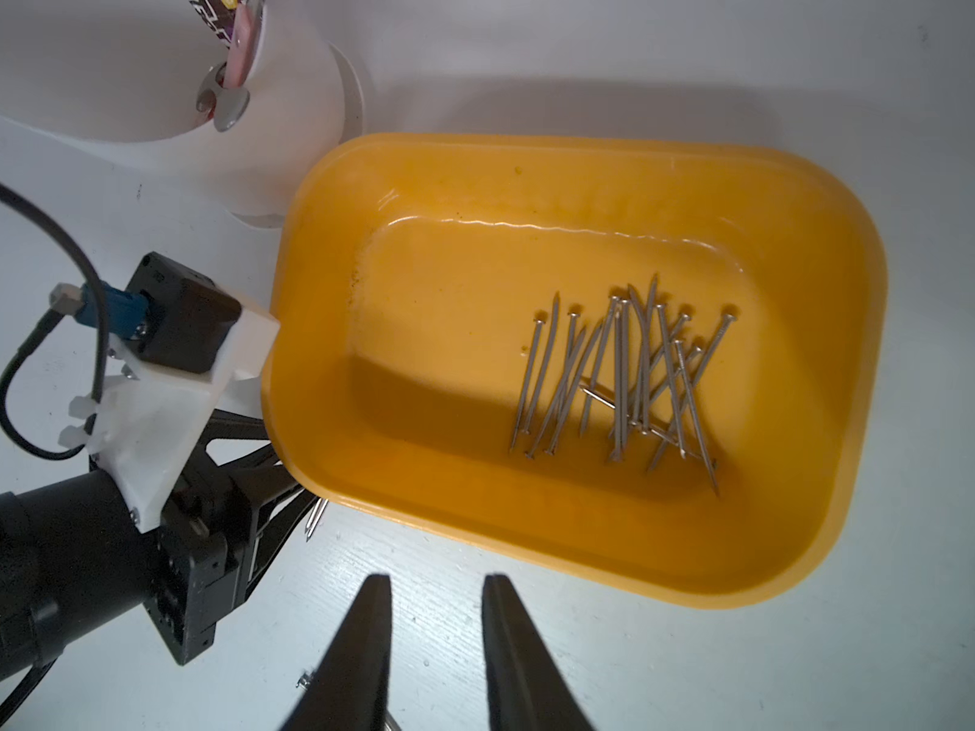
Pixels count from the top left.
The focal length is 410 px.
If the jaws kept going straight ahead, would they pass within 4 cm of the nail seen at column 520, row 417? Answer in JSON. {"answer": false}
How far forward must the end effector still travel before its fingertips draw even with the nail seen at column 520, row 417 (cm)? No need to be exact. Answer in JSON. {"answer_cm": 13}
